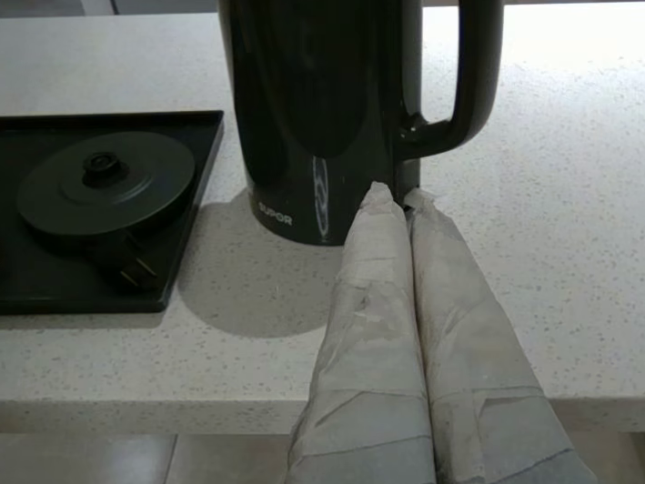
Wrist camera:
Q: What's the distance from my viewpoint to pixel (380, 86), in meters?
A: Its depth is about 0.356 m.
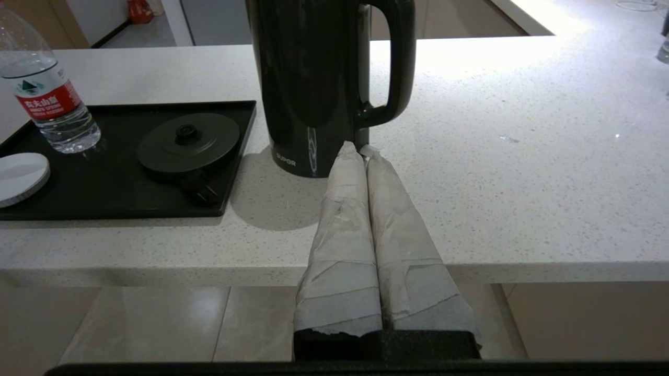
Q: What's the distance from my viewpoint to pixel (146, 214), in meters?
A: Its depth is about 0.391 m.
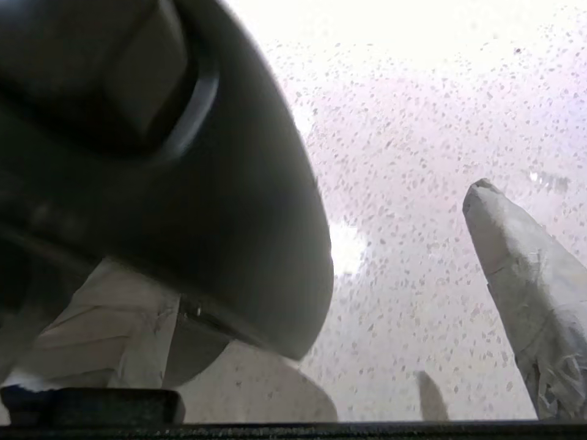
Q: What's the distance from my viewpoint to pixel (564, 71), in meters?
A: Its depth is about 0.269 m.
